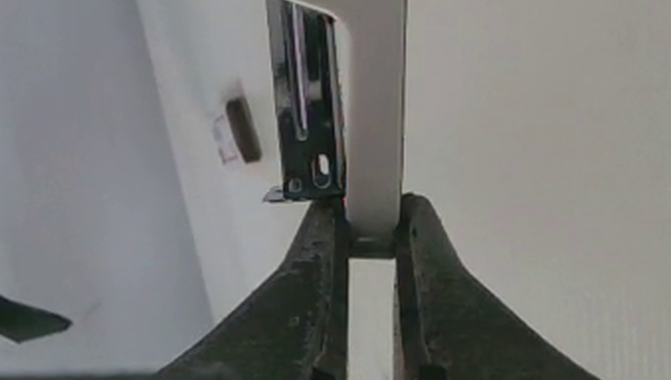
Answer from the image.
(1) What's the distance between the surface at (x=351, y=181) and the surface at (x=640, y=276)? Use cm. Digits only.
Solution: 9.4
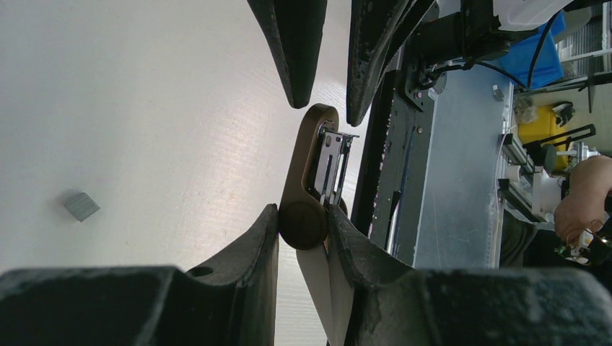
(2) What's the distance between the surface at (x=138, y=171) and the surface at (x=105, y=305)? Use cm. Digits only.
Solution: 20.5
